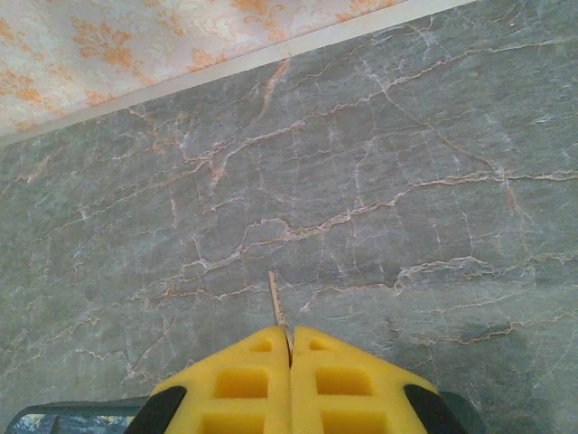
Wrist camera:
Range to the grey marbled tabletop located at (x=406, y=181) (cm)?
17.9 centimeters
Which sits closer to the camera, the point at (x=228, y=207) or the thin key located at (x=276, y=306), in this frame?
the thin key located at (x=276, y=306)
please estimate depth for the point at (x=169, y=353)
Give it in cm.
20.9 centimeters
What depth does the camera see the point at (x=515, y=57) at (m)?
0.174 meters
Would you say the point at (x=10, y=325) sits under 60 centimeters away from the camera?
yes
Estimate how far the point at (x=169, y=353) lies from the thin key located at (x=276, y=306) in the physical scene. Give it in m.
0.076 meters
